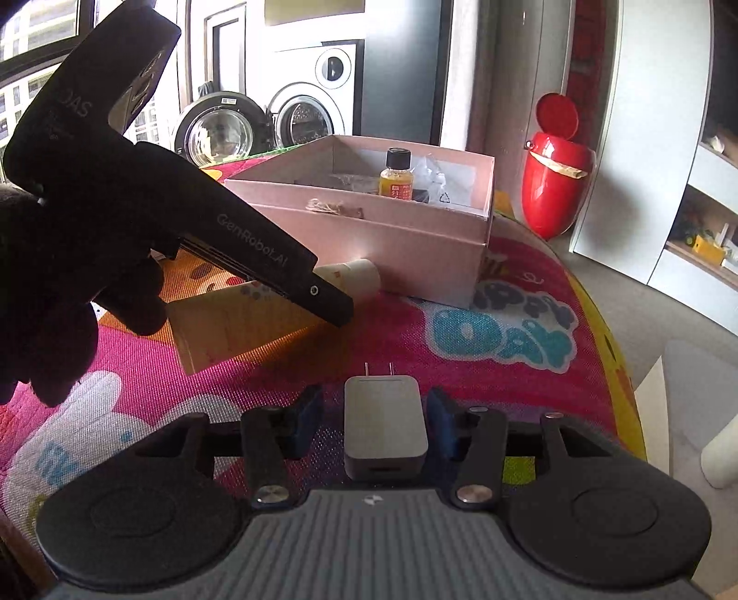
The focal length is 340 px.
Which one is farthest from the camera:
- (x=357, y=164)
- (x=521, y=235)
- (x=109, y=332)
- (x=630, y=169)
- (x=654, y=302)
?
(x=654, y=302)

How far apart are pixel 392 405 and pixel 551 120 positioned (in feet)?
4.388

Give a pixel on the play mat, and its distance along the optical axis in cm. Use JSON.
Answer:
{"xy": [461, 369], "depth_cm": 18.8}

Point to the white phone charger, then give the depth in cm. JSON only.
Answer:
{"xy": [384, 423], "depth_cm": 12.5}

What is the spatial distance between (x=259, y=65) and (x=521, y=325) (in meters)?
1.803

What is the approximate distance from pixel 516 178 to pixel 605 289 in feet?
1.988

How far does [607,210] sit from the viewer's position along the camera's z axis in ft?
4.077

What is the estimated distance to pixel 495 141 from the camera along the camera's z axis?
1.210 metres

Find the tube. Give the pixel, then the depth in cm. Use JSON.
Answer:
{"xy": [258, 314], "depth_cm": 16.6}

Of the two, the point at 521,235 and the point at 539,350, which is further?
the point at 521,235

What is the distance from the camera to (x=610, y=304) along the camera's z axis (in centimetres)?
115.5

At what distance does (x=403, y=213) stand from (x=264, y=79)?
1675 mm

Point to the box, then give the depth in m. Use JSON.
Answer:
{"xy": [383, 245], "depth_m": 0.219}

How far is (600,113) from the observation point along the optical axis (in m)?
1.122

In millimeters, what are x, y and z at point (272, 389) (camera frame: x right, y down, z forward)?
(-53, 41, 171)

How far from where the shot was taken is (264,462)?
0.223 ft

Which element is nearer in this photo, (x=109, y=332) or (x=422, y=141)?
(x=109, y=332)

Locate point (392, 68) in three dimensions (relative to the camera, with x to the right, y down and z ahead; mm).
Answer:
(70, -889, 1040)

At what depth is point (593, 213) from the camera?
1292mm

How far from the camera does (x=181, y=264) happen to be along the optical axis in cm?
26.1

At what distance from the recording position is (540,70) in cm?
96.5
